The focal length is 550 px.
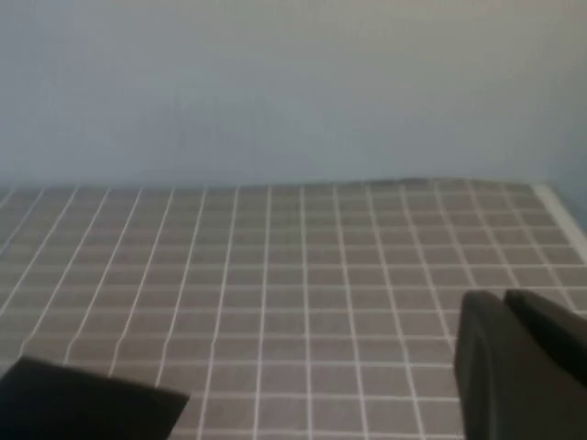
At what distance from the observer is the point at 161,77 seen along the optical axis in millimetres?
728

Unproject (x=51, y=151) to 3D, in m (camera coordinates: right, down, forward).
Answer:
(-0.338, -0.108, 0.805)

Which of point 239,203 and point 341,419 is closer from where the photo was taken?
point 341,419

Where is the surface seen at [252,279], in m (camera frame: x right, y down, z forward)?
(-0.039, 0.063, 0.656)

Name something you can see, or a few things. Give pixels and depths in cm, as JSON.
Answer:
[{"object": "case", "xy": [87, 403], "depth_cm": 47.1}, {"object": "pale wall", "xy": [276, 82], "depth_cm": 73.1}]

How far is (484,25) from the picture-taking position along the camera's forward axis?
2.241 feet

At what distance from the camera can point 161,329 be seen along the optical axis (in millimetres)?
589

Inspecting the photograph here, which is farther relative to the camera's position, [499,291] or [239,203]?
[239,203]

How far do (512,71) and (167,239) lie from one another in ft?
1.635

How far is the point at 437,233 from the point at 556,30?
28.7cm

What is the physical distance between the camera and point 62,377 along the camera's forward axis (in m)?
0.496

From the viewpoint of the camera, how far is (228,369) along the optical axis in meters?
0.544

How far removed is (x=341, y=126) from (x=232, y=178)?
17.9cm

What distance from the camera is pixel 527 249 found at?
2.270ft

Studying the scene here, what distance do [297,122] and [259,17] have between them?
0.490 ft

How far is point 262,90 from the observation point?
737 mm

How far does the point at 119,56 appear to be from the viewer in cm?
71.3

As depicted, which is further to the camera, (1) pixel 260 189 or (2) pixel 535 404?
(1) pixel 260 189
